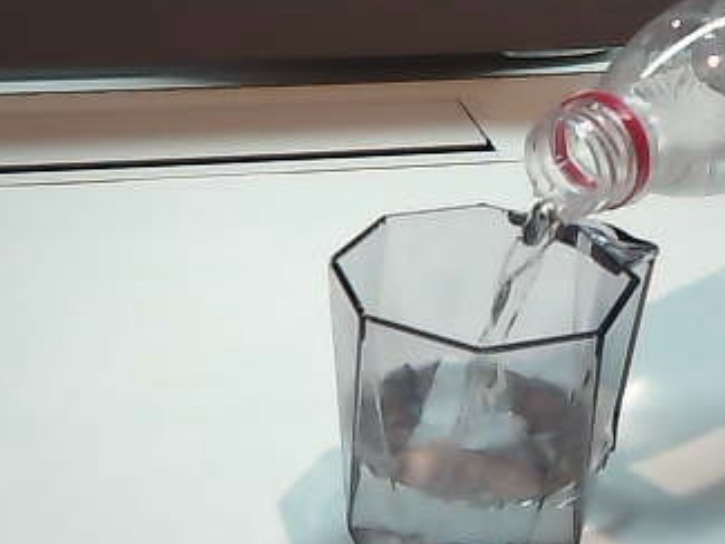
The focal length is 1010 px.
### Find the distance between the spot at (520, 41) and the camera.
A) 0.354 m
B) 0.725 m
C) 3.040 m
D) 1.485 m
B

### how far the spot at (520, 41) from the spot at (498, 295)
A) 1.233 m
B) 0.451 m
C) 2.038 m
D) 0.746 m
B

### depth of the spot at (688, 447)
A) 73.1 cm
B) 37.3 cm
B

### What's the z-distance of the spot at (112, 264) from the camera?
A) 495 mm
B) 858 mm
A

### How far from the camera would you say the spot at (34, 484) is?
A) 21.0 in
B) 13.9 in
B

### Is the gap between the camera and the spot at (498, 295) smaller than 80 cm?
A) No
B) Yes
B

